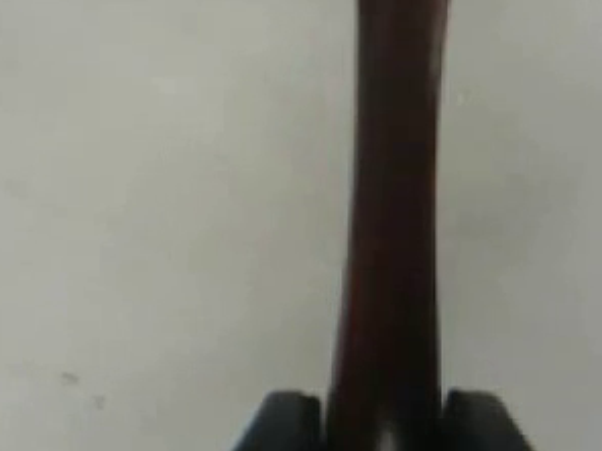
<question>i need the depth for the spoon handle at pixel [395, 139]
Give it in cm. Answer in a sentence.</question>
<answer>Judging by eye, the spoon handle at pixel [395, 139] is 10.5 cm from the camera.</answer>
<question>i need the depth for pixel [186, 143]
Give it in cm. Answer in a sentence.</question>
<answer>Judging by eye, pixel [186, 143] is 20.0 cm from the camera.</answer>
<question>i need the depth for pixel [507, 368]
Give it in cm. Answer in a sentence.</question>
<answer>Judging by eye, pixel [507, 368] is 31.2 cm from the camera.</answer>
<question>i need the depth for pixel [336, 261]
Give it in cm. Answer in a sentence.</question>
<answer>Judging by eye, pixel [336, 261] is 24.1 cm from the camera.</answer>
<question>i need the depth for pixel [230, 216]
Give it in cm. Answer in a sentence.</question>
<answer>Judging by eye, pixel [230, 216] is 21.6 cm from the camera.</answer>
<question>i need the depth for pixel [521, 19]
Give it in cm. Answer in a sentence.</question>
<answer>Judging by eye, pixel [521, 19] is 23.7 cm from the camera.</answer>
<question>Pixel [346, 19] — depth (cm)? Tell me briefly.</question>
<answer>From the lens, pixel [346, 19] is about 20.7 cm away.</answer>
